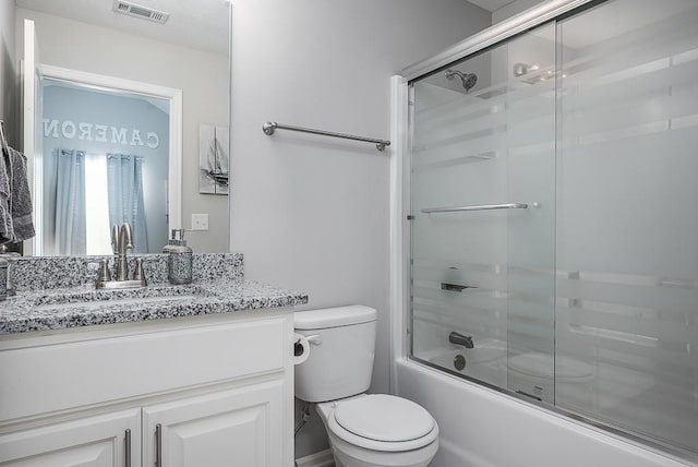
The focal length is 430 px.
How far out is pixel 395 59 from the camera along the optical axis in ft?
7.25

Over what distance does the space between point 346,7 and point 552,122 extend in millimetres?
1124

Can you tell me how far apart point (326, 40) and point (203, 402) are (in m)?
1.60

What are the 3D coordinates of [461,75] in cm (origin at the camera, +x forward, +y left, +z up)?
(190, -50, 69)

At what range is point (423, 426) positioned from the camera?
4.83 ft

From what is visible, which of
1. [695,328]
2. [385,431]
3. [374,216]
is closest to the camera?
[695,328]

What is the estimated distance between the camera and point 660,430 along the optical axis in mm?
1256

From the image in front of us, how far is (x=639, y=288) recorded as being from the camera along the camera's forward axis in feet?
4.29

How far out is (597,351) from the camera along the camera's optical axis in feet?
4.60

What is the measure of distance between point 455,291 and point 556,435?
2.19ft

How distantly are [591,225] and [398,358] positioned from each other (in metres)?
1.12

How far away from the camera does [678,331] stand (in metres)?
1.22

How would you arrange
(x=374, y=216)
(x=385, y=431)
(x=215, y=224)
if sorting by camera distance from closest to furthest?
(x=385, y=431) → (x=215, y=224) → (x=374, y=216)

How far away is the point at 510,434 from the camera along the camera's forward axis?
1.56m

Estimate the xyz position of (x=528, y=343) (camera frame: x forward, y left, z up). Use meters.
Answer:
(1.59, -0.66, -0.40)

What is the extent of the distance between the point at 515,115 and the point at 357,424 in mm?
1276

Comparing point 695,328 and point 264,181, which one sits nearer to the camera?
point 695,328

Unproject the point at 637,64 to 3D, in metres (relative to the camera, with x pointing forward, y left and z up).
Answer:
(1.32, -0.88, 0.51)

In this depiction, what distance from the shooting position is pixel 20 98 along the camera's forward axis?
1383 millimetres

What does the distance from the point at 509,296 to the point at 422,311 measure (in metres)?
0.51

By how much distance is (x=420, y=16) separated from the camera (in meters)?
2.33

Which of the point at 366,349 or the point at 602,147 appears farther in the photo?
the point at 366,349

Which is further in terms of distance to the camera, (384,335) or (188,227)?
(384,335)
